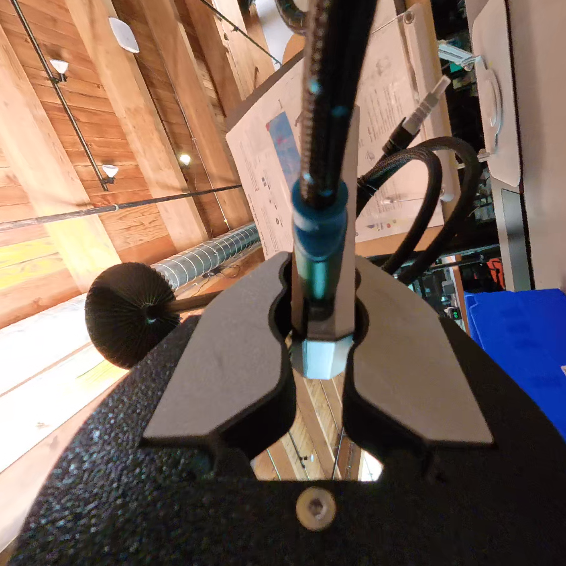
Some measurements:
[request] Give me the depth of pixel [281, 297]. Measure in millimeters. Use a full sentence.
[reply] The z-distance from the camera to pixel [281, 297] is 102 mm.
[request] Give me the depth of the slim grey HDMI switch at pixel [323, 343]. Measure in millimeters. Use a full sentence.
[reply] The z-distance from the camera to the slim grey HDMI switch at pixel [323, 343] is 89 mm.
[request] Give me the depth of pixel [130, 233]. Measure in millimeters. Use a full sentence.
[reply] The z-distance from the camera to pixel [130, 233] is 3345 mm.
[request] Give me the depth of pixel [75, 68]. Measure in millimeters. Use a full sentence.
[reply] The z-distance from the camera to pixel [75, 68] is 3218 mm.
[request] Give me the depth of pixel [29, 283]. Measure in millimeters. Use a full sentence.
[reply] The z-distance from the camera to pixel [29, 283] is 2480 mm.
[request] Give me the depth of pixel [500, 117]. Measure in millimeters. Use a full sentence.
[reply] The z-distance from the camera to pixel [500, 117] is 412 mm.
